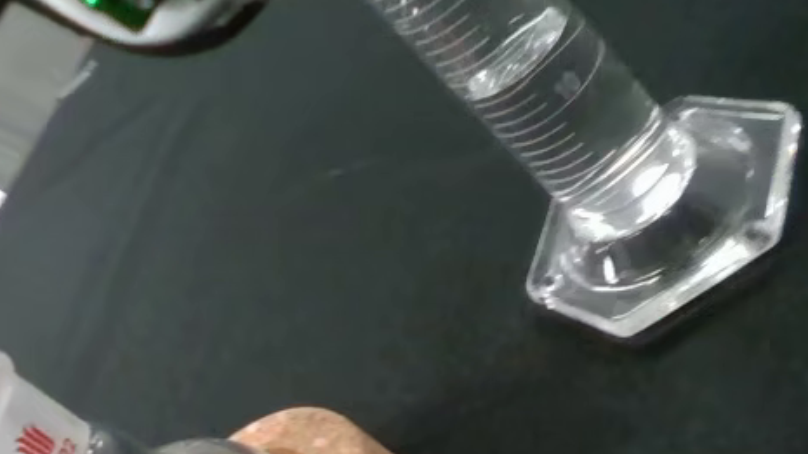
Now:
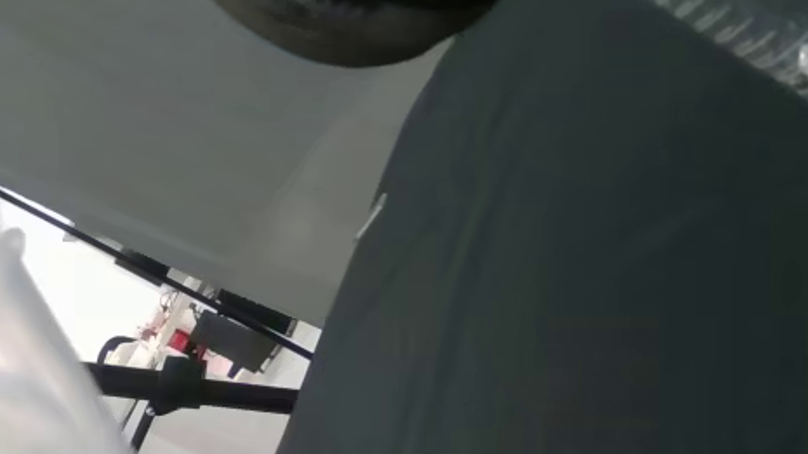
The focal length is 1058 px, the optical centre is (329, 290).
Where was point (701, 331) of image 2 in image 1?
[347, 256]
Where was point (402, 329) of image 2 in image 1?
[97, 201]
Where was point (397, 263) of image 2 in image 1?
[99, 136]
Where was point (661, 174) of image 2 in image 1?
[343, 123]
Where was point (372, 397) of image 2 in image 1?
[60, 258]
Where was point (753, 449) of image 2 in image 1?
[363, 347]
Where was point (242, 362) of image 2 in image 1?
out of view
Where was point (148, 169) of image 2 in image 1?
out of view
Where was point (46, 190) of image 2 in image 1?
out of view
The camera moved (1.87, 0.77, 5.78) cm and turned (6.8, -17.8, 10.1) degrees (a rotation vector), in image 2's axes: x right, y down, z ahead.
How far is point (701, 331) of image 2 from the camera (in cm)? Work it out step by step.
In image 1: (347, 256)
Lens distortion: small
Without the rotation = (347, 256) rotated by (-6.8, 17.8, -10.1) degrees = (693, 351)
Shift in y = 351 - 331 = 20 px
Pixels from centre = 351 - 290 = 61 px
Depth = (focal length * move down - pixels from centre * move ahead) / shift = (1058 * 0.77 - 61 * 5.78) / 20 = (814.66 - 352.58) / 20 = 462.08 / 20 = 23.1 cm
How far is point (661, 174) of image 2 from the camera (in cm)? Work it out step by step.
In image 1: (343, 123)
Lens distortion: small
Without the rotation = (343, 123) rotated by (-6.8, 17.8, -10.1) degrees = (660, 215)
Shift in y = 215 - 174 = 41 px
Pixels from centre = 215 - 290 = -75 px
Depth = (focal length * move down - pixels from centre * move ahead) / shift = (1058 * 0.77 - (-75) * 5.78) / 41 = (814.66 - (-433.5)) / 41 = 1248.16 / 41 = 30.4 cm
